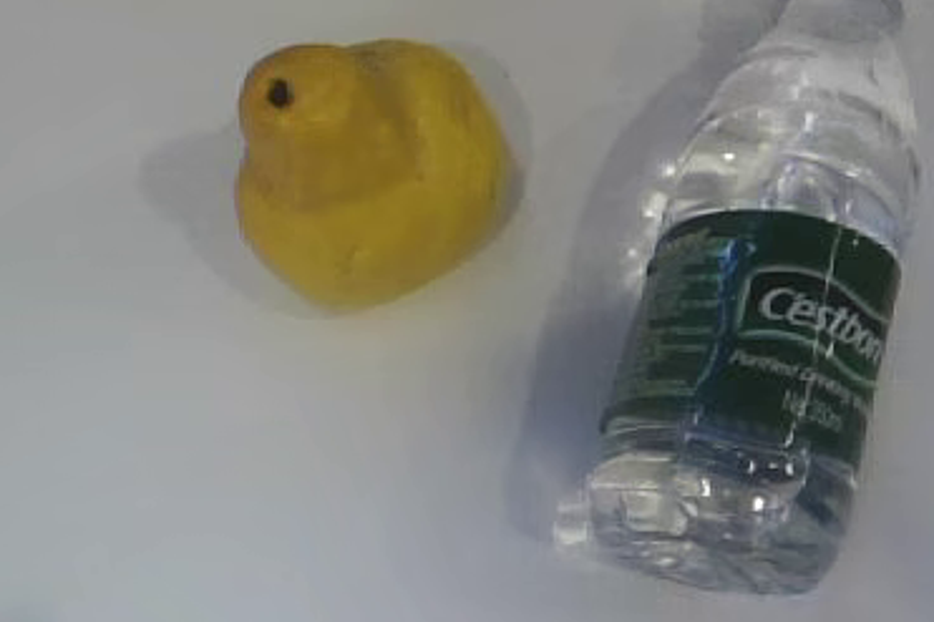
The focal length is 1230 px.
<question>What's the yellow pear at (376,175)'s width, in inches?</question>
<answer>About 2.9 in across.</answer>
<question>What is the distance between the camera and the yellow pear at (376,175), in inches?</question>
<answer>The depth is 12.3 in.</answer>
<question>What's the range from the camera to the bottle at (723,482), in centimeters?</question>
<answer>I'd estimate 28.9 cm.</answer>
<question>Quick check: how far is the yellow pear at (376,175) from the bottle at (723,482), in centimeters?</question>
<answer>Roughly 11.3 cm.</answer>
